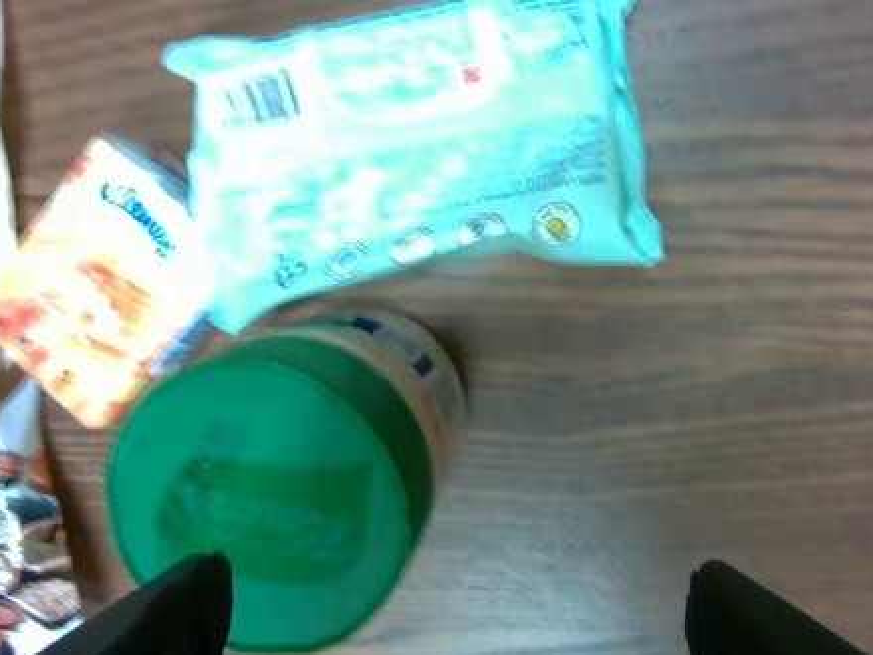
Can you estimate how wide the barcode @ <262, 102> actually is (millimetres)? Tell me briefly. The barcode @ <262, 102> measures 12 millimetres across.
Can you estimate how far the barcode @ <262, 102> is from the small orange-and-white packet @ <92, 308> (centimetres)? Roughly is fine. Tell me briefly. The real-world distance between the small orange-and-white packet @ <92, 308> and the barcode @ <262, 102> is approximately 8 centimetres.
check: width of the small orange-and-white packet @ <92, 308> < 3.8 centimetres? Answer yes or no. no
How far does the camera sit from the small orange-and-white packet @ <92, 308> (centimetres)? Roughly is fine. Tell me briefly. The estimated depth of the small orange-and-white packet @ <92, 308> from the camera is 19 centimetres.
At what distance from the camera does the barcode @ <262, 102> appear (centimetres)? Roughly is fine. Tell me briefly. Along the camera's viewing axis, the barcode @ <262, 102> is 17 centimetres out.
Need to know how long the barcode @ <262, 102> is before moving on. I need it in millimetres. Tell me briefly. In the real world, the longest dimension of the barcode @ <262, 102> is about 18 millimetres.
